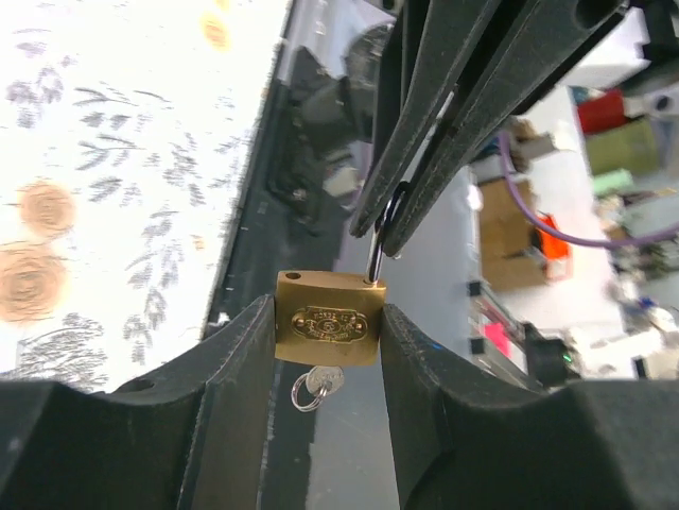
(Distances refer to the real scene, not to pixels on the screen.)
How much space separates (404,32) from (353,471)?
37.1 centimetres

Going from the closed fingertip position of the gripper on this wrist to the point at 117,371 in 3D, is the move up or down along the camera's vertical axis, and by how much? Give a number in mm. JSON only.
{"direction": "down", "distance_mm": 46}

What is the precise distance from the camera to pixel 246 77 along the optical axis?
0.378 metres

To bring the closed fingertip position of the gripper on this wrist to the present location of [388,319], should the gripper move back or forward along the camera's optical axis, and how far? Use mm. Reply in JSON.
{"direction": "back", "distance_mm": 27}

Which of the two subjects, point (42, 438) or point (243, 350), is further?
point (243, 350)

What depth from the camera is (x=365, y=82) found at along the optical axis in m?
0.346

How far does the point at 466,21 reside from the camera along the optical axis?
102 mm

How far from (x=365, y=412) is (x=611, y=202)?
2.301m

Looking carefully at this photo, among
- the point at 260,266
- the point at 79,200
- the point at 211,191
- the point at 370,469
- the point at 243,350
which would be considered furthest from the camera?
the point at 370,469

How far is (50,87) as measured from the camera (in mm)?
237

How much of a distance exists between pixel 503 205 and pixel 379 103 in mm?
2186

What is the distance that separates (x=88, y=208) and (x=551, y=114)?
258.2cm

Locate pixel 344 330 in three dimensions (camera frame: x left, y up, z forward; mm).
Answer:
(-4, -24, 140)

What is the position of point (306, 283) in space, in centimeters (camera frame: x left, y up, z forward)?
(0.8, -0.8, 13.6)

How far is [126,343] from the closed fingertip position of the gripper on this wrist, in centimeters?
15.4

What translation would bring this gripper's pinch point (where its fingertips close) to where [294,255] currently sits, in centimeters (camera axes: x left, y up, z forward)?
(3.2, 2.1, 23.2)

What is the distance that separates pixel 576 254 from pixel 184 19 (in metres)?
2.262

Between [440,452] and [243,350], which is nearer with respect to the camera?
[440,452]

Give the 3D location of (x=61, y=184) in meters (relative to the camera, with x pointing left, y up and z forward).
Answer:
(0.151, 0.042, 0.231)

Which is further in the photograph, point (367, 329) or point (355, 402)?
point (355, 402)

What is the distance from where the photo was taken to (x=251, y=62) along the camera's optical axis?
38.9 centimetres

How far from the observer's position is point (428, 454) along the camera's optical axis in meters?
0.070

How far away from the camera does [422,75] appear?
10.9 centimetres

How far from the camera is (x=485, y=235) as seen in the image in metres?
2.070

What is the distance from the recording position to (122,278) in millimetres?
248

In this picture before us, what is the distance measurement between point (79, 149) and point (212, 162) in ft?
0.327

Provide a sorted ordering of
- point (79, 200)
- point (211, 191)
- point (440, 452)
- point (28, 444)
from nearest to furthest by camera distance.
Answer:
point (28, 444), point (440, 452), point (79, 200), point (211, 191)
